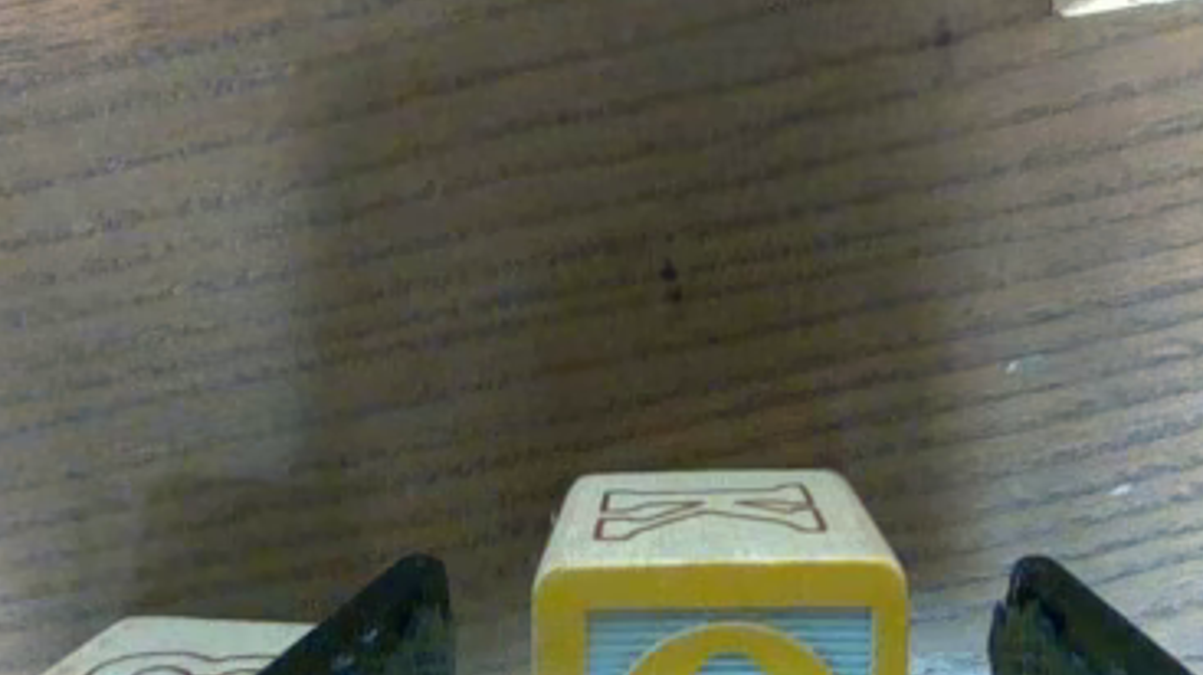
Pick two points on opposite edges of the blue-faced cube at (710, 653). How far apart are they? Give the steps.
Physical span ≈ 2.9 cm
Endpoints: (535, 653), (903, 653)
Apparent span = 903 - 535 = 368 px
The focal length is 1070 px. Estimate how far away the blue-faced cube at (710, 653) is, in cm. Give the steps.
Distance from the camera = focal length * physical span / apparent span = 1070 * 2.9 / 368 = 8.4 cm
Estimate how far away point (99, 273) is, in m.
0.110
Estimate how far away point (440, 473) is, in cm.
11.2
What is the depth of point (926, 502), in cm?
11.5
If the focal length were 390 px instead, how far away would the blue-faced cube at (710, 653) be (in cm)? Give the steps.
Distance from the camera = focal length * physical span / apparent span = 390 * 2.9 / 368 = 3.1 cm
